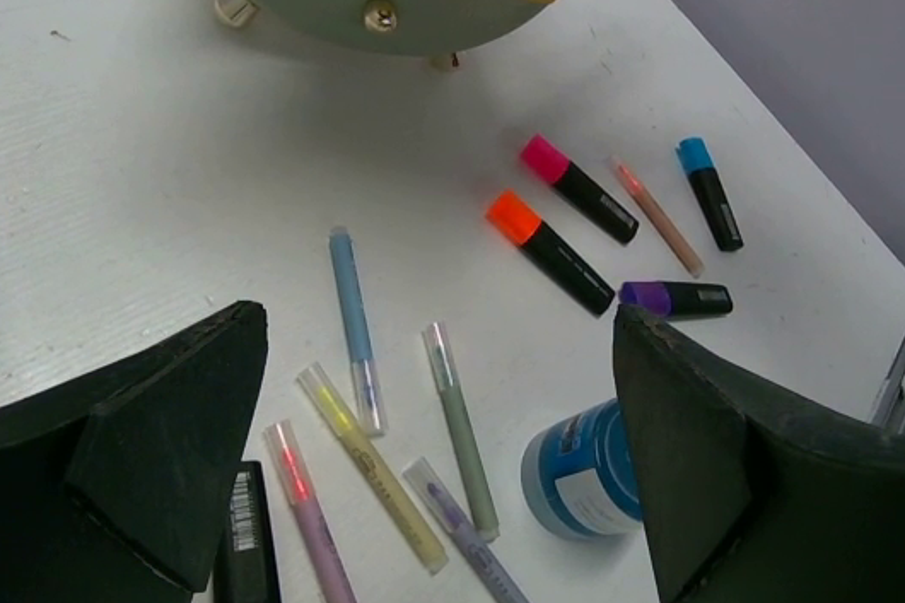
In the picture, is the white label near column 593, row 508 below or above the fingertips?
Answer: Below
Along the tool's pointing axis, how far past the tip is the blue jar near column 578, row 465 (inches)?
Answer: 1.7
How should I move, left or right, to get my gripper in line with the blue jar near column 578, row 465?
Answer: right
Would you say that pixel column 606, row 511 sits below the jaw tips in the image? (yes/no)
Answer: Yes
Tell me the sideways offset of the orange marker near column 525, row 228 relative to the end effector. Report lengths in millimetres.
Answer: right by 47
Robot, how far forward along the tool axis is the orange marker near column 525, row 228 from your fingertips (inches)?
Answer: 8.3
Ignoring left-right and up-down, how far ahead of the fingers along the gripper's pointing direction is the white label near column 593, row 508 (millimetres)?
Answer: 26
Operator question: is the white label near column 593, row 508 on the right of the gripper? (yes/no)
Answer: Yes
